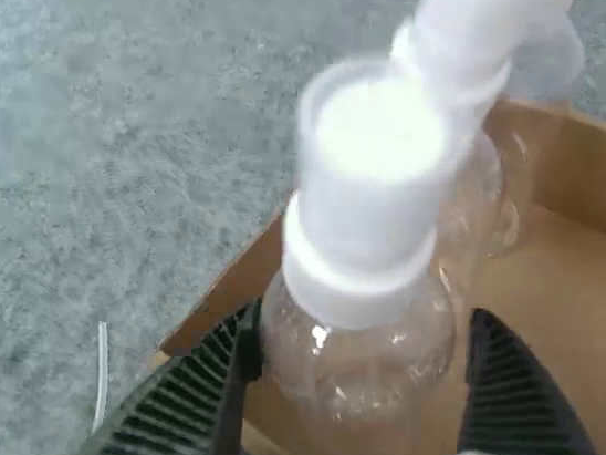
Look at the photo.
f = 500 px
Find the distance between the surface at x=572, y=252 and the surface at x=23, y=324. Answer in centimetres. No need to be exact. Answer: 24cm.
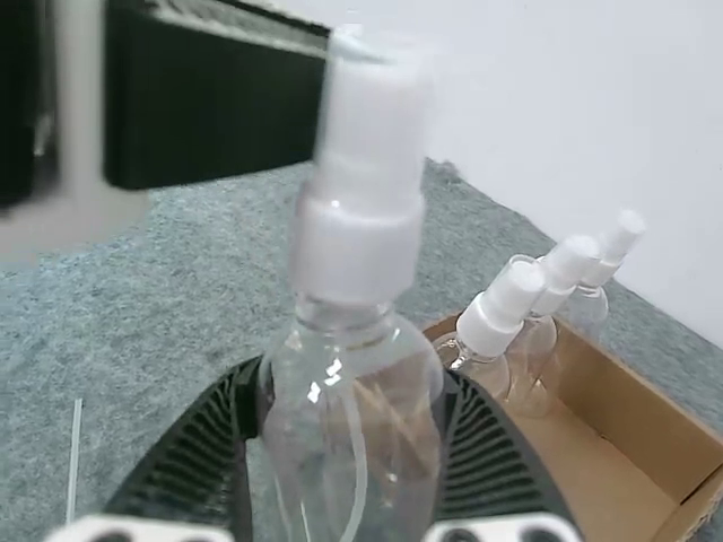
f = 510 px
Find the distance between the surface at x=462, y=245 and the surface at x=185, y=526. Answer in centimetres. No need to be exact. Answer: 42cm.
